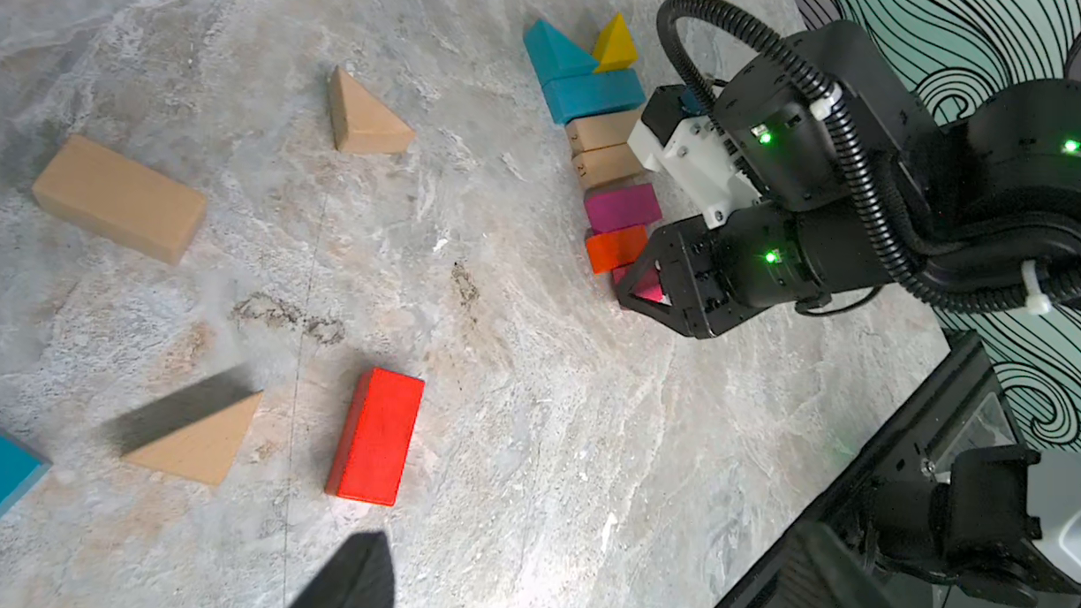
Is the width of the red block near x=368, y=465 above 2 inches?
no

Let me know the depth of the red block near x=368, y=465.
about 29.0 centimetres

